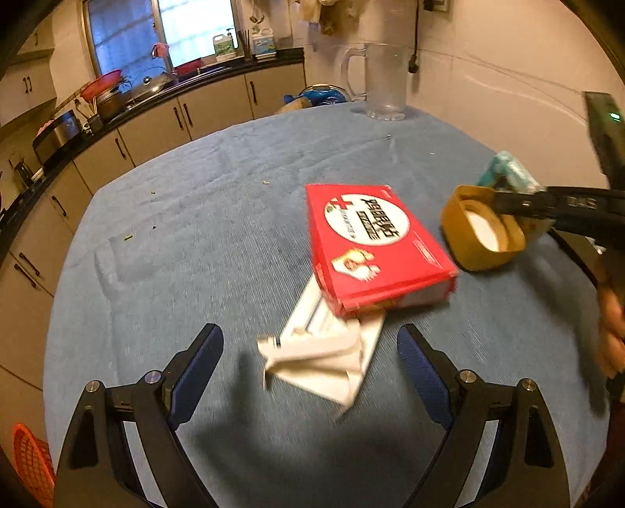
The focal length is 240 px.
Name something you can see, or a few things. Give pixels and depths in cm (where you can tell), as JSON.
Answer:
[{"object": "orange mesh basket", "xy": [31, 465]}, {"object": "shallow tan round tub", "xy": [483, 235]}, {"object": "red cardboard box", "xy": [371, 242], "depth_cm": 13.7}, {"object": "blue-clothed worktop", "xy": [195, 242], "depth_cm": 19.9}, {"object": "clear glass jug", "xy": [385, 78]}]

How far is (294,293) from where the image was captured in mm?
160

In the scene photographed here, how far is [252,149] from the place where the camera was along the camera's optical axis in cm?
30.9

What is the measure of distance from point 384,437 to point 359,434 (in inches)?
0.56

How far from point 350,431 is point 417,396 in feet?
0.139

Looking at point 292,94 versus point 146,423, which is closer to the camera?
point 146,423

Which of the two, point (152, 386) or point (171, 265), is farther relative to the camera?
point (171, 265)

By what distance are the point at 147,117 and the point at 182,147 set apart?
0.949m

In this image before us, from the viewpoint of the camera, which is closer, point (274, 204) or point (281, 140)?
point (274, 204)

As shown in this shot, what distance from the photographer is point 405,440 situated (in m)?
0.095

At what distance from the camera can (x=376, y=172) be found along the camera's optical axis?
0.249 metres

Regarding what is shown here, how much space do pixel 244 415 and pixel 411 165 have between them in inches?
11.70

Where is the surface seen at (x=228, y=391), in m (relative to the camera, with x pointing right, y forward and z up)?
(-0.048, 0.120, -0.077)

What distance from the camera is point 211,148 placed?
0.335 m

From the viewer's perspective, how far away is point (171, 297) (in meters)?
0.164

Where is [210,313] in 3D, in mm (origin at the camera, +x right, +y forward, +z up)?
(-69, 153, -37)

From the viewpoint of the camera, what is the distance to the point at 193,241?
0.659 feet

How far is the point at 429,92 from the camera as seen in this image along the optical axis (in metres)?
0.479
